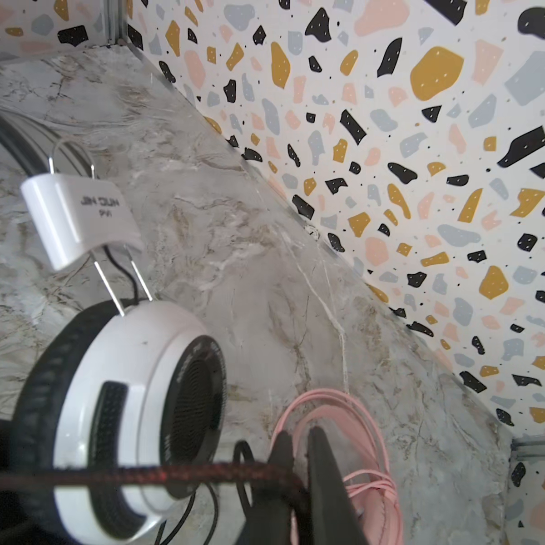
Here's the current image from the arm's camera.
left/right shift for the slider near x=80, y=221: 88 mm left
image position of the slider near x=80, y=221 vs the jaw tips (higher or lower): higher
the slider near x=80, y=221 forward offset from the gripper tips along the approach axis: 58 mm
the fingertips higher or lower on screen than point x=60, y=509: higher
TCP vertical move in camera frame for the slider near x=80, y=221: up
